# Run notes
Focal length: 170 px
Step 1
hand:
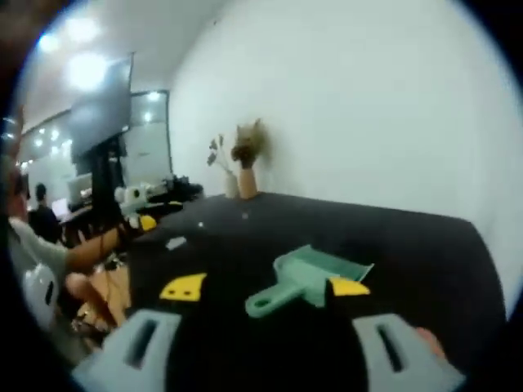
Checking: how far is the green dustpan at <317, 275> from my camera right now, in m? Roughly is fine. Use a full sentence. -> By my estimate, the green dustpan at <317, 275> is 0.22 m from the camera.
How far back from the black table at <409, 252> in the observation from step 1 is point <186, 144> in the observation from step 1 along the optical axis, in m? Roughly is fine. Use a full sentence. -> Measured from the camera, point <186, 144> in the observation from step 1 sits behind the black table at <409, 252> in the observation from step 1 by 1.47 m.
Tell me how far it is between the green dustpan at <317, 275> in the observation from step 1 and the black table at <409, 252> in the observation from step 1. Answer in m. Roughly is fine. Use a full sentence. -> The black table at <409, 252> in the observation from step 1 lies at a distance from the green dustpan at <317, 275> in the observation from step 1 of about 0.20 m.
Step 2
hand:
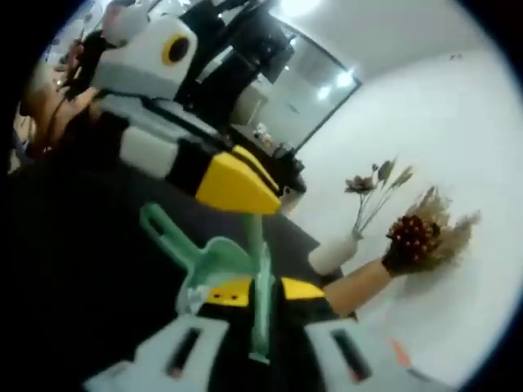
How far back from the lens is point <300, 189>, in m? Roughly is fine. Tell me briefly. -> Point <300, 189> sits 1.14 m from the camera.
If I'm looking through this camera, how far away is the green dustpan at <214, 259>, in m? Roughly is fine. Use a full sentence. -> The depth at the green dustpan at <214, 259> is 0.20 m.
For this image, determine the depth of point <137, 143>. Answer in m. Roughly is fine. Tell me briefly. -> The camera is separated from point <137, 143> by 0.06 m.
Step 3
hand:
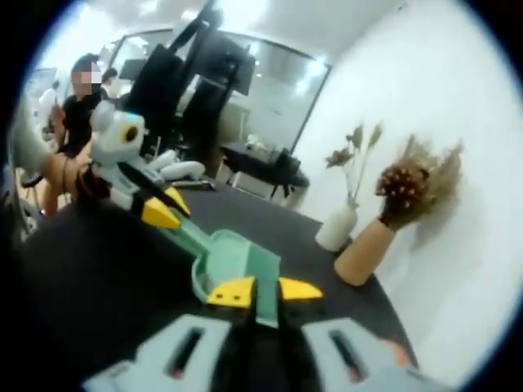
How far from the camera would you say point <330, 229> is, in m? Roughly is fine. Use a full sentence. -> The estimated depth of point <330, 229> from the camera is 0.39 m.
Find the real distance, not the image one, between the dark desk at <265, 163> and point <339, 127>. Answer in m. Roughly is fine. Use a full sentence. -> The distance separating the dark desk at <265, 163> and point <339, 127> is roughly 0.56 m.
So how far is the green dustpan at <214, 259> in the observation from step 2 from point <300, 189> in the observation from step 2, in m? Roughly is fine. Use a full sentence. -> From the green dustpan at <214, 259> in the observation from step 2 to point <300, 189> in the observation from step 2 it is 0.99 m.
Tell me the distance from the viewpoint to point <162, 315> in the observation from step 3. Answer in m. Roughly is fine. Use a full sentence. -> The camera is separated from point <162, 315> in the observation from step 3 by 0.12 m.
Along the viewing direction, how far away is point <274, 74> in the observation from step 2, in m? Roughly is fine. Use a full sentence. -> Point <274, 74> in the observation from step 2 lies at roughly 0.94 m from the camera.
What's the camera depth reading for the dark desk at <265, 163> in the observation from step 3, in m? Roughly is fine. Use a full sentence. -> From where the picture was taken, the dark desk at <265, 163> in the observation from step 3 is about 1.14 m away.
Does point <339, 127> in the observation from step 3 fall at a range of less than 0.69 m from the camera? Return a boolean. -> false
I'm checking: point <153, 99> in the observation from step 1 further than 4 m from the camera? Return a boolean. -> false
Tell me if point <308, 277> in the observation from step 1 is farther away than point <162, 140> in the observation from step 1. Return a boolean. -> false
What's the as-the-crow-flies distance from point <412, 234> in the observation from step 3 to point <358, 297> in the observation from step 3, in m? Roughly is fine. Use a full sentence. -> The real-world distance between point <412, 234> in the observation from step 3 and point <358, 297> in the observation from step 3 is approximately 0.20 m.
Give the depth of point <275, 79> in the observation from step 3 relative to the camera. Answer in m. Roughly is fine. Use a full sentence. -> The camera sees point <275, 79> in the observation from step 3 at a depth of 1.99 m.
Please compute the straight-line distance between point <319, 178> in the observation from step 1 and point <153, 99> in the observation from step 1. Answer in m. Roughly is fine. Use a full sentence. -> The distance separating point <319, 178> in the observation from step 1 and point <153, 99> in the observation from step 1 is roughly 2.85 m.
